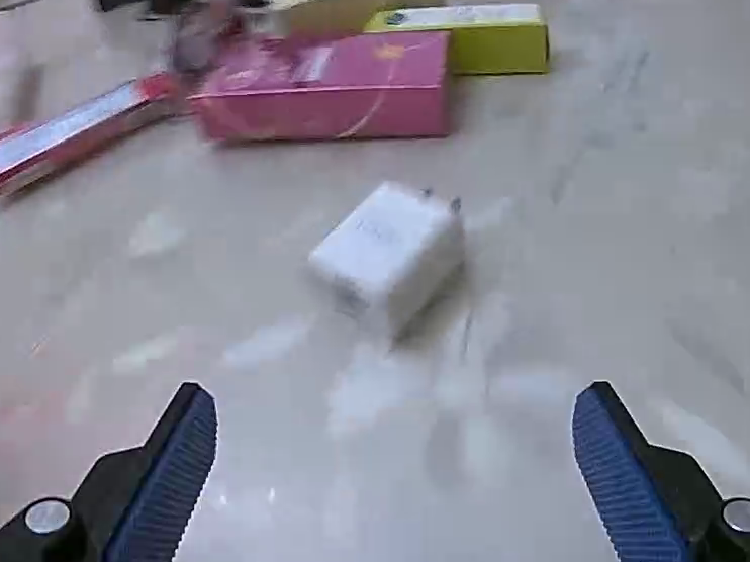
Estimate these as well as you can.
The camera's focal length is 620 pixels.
1. the yellow-green box at x=491, y=38 or the white charger at x=390, y=257 nearer to camera
the white charger
2. how wide the white charger at x=390, y=257 is, in centimetres?
~4.8 cm
